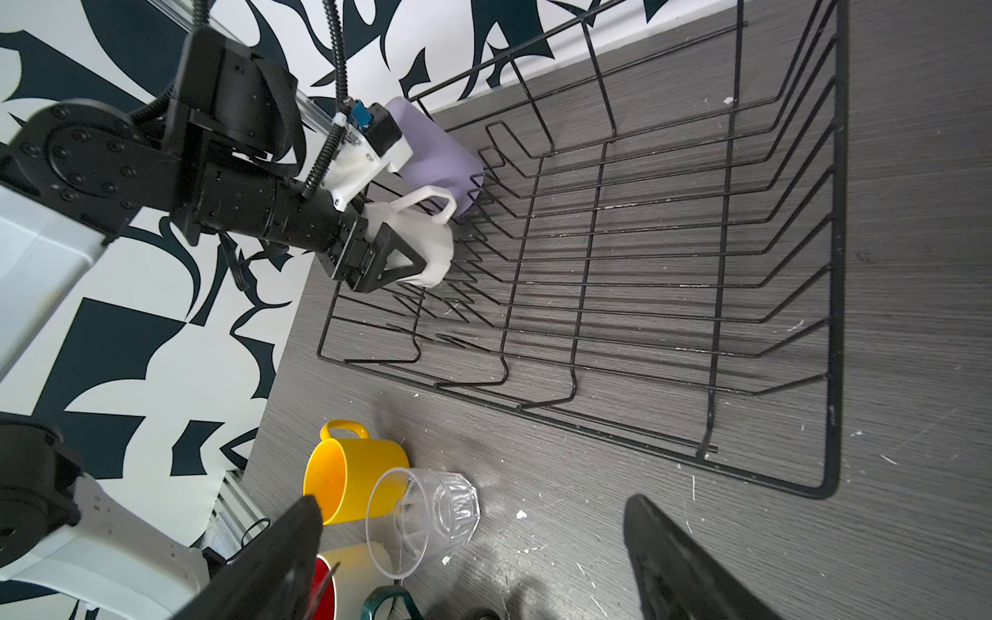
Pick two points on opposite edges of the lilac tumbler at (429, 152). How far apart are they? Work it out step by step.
Actual size: about 6.9 cm
Opposite edges: (406, 182), (446, 133)
Size in pixels = sqrt((446 - 406)^2 + (182 - 133)^2) = 63 px
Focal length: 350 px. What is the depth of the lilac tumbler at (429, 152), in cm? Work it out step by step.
Distance from the camera = focal length * actual size / size in pixels = 350 * 6.9 / 63 = 38.3 cm
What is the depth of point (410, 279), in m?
0.378
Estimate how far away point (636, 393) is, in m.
0.304
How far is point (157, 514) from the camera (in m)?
0.613
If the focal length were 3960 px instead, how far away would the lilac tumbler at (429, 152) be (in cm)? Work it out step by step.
Distance from the camera = focal length * actual size / size in pixels = 3960 * 6.9 / 63 = 433.7 cm
